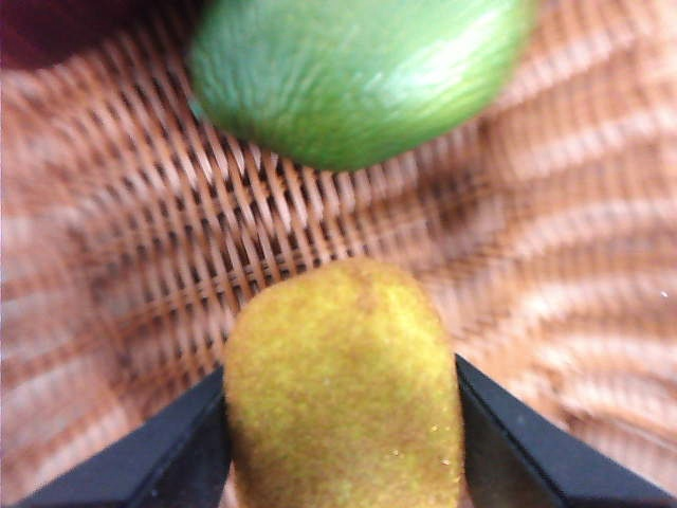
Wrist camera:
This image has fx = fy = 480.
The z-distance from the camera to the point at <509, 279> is six inches.
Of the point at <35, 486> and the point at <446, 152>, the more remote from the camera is the point at <446, 152>.
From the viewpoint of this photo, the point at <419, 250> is six inches away.
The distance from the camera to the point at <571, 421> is six inches.
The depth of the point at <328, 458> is three inches.
